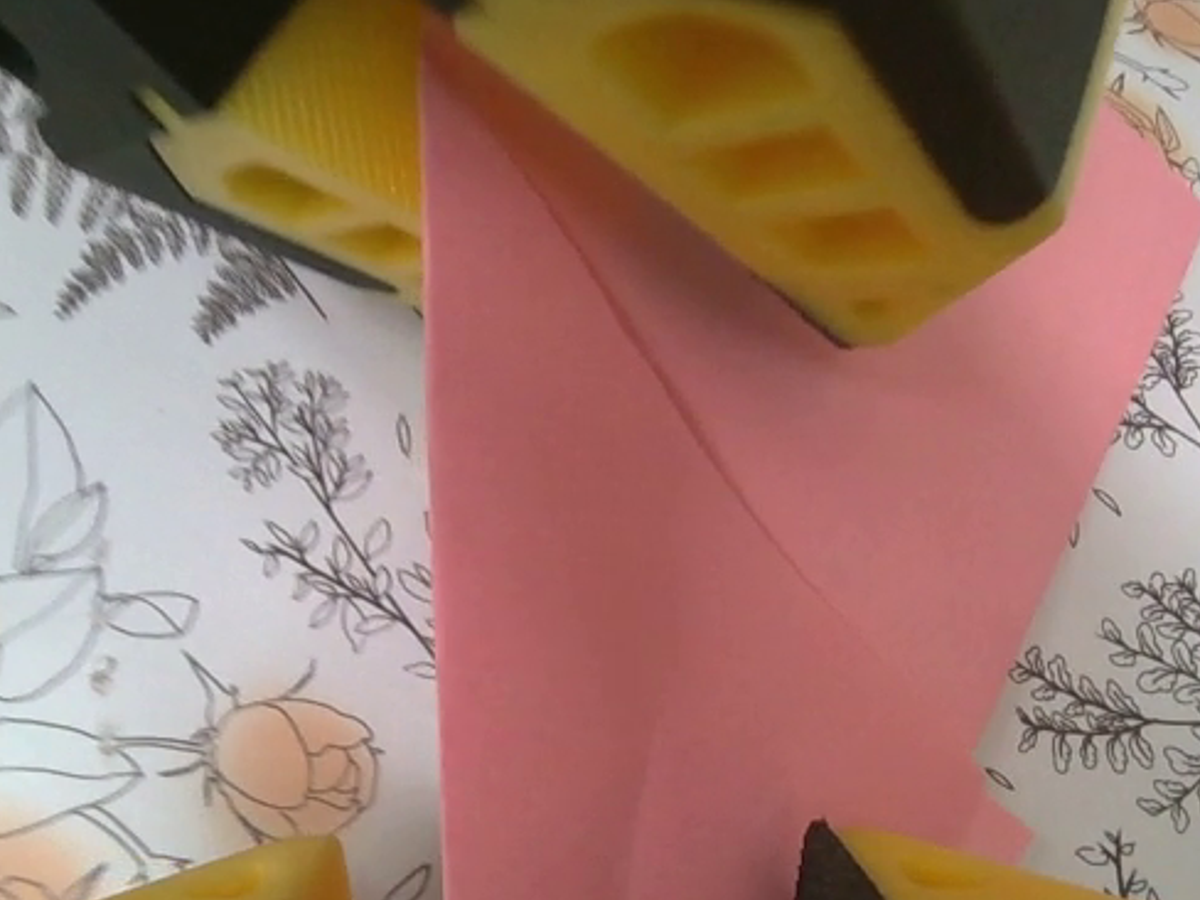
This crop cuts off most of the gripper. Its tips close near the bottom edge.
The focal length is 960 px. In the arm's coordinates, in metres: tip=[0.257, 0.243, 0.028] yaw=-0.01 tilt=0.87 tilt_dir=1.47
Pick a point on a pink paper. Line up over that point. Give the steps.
Pink paper: pixel (746, 554)
Spot straight below the gripper: (573, 882)
Error right in the picture ≈ 0.022 m
Error up in the picture ≈ 0.037 m
Picture right, in the arm's axes = (cos(yaw), sin(yaw)) = (cos(-0.01), sin(-0.01)) = (1.000, -0.010)
Picture up, in the arm's axes = (-sin(yaw), cos(yaw)) = (0.010, 1.000)
Move = error right * picture right + error up * picture up = 0.022 * (1.000, -0.010) + 0.037 * (0.010, 1.000) = (0.022, 0.037) m
Target = tip + move = (0.257, 0.243) + (0.022, 0.037) = (0.279, 0.280) m
Distance to move = sqrt(0.022^2 + 0.037^2) = 0.043 m
Lined up already (within 0.02 m)? 0.043 >= 0.02, so no
